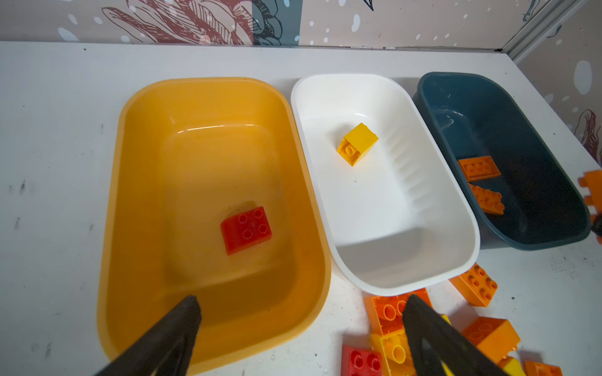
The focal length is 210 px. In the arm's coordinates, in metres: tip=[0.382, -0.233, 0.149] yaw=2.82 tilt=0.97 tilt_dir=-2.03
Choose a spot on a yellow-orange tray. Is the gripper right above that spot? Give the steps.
Yellow-orange tray: pixel (136, 162)
Going straight down, the gripper lands at: (275, 302)
Gap right in the picture ≈ -0.140 m
Gap up in the picture ≈ 0.109 m
Picture right, in the arm's axes = (cos(yaw), sin(yaw)) = (cos(2.82), sin(2.82)) = (-0.949, 0.316)
Picture up, in the arm's axes = (-sin(yaw), cos(yaw)) = (-0.316, -0.949)
Move = gap right * picture right + gap up * picture up = -0.140 * (-0.949, 0.316) + 0.109 * (-0.316, -0.949) = (0.098, -0.148) m
Target = tip + move = (0.382, -0.233) + (0.098, -0.148) = (0.480, -0.381) m
Distance to move = sqrt(0.098^2 + (-0.148)^2) = 0.178 m
Lined up (within 0.02 m)? 0.178 >= 0.02, so no
